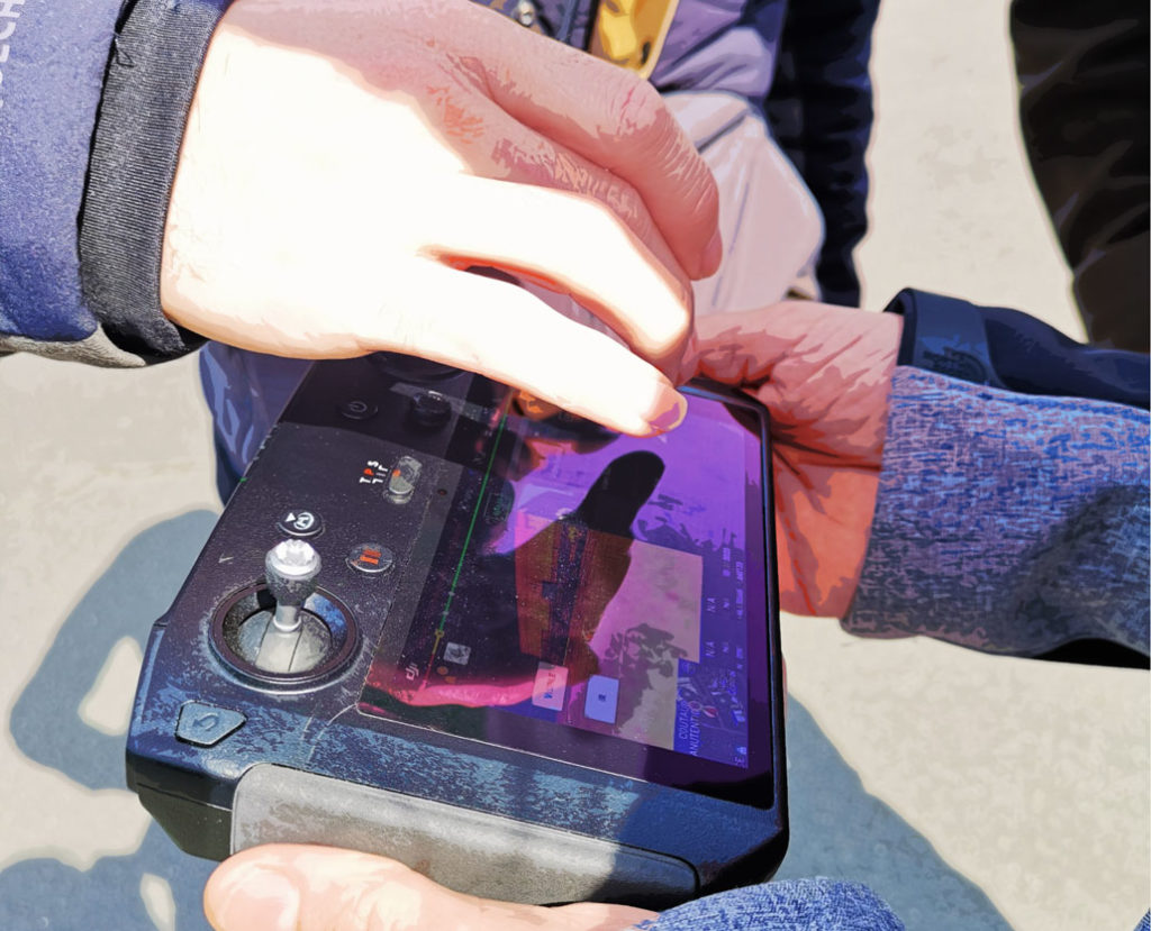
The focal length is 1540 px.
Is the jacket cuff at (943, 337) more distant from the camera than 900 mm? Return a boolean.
False
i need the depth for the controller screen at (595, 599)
290 mm
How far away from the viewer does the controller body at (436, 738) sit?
256 mm
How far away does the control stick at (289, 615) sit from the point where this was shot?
261 mm
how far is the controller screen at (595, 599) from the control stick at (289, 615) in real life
60 mm
